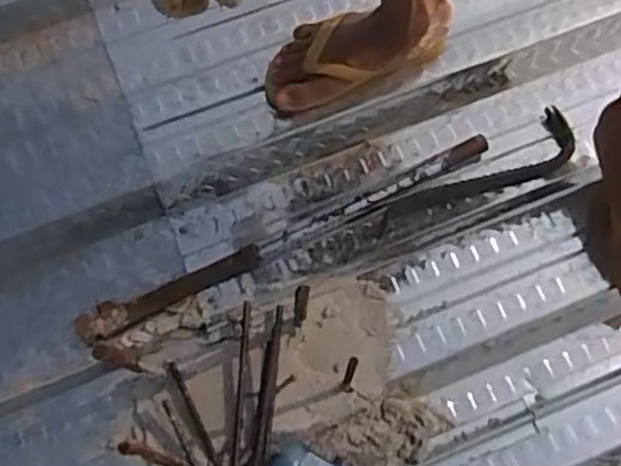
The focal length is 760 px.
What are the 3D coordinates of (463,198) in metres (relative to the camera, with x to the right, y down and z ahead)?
(0.197, -0.046, 0.980)

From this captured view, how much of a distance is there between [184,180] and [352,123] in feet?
0.757

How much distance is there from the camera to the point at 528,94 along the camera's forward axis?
1022mm

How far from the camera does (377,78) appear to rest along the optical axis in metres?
0.952

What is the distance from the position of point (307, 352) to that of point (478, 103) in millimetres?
412

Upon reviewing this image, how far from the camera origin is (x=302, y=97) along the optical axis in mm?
942

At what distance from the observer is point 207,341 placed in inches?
34.61

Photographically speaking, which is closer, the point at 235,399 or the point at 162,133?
the point at 235,399

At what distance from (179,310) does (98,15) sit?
434 mm

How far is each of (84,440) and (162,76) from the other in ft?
1.555

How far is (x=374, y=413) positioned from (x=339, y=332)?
0.106m

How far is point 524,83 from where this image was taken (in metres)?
1.026

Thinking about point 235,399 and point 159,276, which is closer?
point 235,399

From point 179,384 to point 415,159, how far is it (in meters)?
0.410

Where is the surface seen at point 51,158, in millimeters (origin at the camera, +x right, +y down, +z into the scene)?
(-324, -93, 936)

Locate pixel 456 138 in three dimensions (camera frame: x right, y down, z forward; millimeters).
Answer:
(194, -127, 1006)

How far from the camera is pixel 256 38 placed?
103.7 centimetres

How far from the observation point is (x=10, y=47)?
101.2 cm

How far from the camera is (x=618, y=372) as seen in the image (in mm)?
931

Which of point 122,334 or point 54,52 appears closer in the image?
point 122,334

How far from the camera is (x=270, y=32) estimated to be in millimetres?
1039
